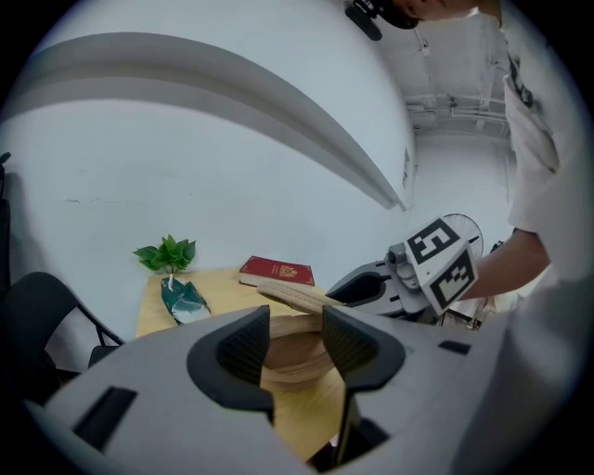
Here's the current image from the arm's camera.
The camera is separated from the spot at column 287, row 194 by 68 centimeters.
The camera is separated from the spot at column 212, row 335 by 6 centimeters.
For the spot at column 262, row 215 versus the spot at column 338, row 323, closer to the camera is the spot at column 338, row 323.
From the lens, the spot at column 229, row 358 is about 6 centimeters away.
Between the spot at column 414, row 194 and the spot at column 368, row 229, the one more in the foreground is the spot at column 368, row 229.
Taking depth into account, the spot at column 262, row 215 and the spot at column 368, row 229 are 127 centimeters apart.
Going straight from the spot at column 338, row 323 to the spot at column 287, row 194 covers 66 centimeters.
